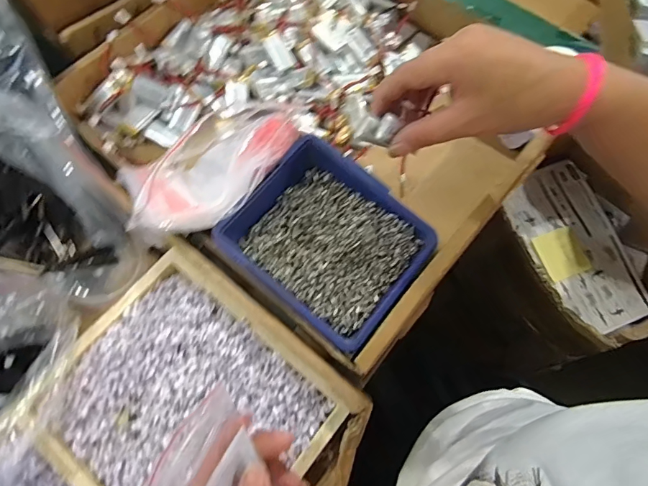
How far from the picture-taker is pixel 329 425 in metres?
0.315

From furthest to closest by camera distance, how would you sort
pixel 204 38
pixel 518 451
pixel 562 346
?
pixel 562 346 > pixel 204 38 > pixel 518 451

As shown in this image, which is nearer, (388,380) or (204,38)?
(204,38)

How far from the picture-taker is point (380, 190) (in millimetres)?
349

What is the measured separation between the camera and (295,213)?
36.4cm

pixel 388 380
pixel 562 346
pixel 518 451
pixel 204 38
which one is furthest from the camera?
pixel 562 346

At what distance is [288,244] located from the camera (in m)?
0.359

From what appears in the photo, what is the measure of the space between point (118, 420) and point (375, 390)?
0.275 m

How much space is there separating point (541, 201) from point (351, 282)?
52.6 centimetres

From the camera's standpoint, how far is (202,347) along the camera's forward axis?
13.33 inches

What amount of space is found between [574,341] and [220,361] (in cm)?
45.1

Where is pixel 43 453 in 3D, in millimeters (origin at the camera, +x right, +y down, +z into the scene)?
(-198, 149, 306)

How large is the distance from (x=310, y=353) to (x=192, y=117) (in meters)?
0.262

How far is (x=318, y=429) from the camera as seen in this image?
0.317 meters

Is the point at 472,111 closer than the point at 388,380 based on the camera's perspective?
Yes

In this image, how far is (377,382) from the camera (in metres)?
0.502

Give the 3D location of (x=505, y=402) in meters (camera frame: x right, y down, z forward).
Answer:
(0.181, 0.158, 0.426)

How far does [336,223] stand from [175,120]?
197 millimetres

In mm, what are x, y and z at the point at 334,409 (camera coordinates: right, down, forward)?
(8, 126, 324)

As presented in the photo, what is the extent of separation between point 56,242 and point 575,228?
28.66 inches

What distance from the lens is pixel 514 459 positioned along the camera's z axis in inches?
10.48

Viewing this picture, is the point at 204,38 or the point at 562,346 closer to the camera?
the point at 204,38

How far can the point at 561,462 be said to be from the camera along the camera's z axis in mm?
243
